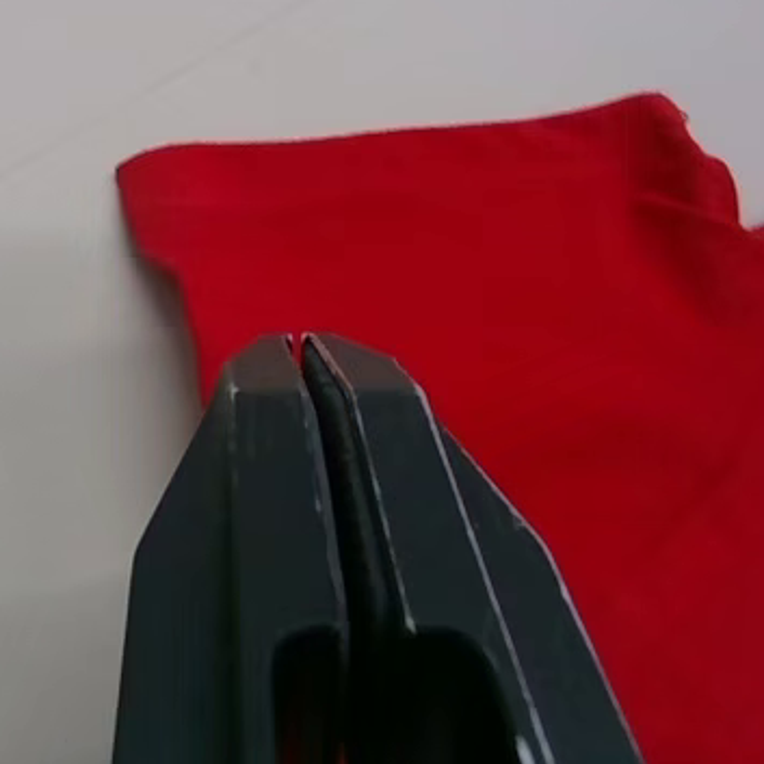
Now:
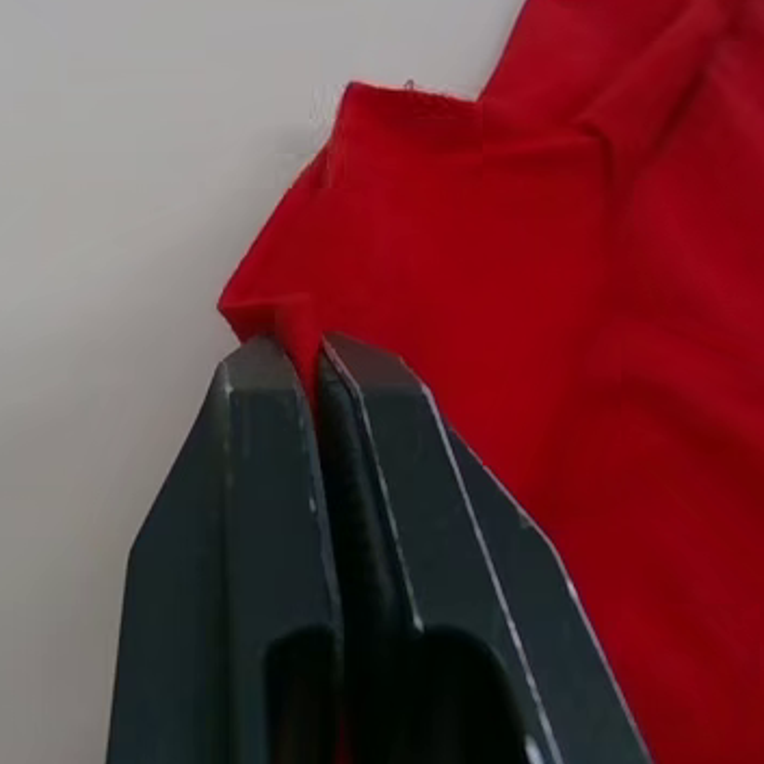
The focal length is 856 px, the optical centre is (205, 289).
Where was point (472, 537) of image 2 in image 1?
on the gripper
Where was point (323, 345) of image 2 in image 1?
on the gripper
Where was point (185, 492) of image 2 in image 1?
on the gripper
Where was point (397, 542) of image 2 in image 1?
on the gripper
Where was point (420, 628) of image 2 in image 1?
on the gripper
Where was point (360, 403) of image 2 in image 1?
on the gripper
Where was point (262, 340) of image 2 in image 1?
on the gripper
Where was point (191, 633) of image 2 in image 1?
on the gripper
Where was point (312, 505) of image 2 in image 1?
on the gripper
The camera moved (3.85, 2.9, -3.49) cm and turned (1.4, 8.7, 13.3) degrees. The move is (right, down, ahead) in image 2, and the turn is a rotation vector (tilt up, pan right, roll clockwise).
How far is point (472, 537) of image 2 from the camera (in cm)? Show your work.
In image 1: it moves with the camera, so can't triangulate
Depth ~ 6.1 cm
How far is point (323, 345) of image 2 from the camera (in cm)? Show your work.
In image 1: it moves with the camera, so can't triangulate
Depth ~ 8.7 cm
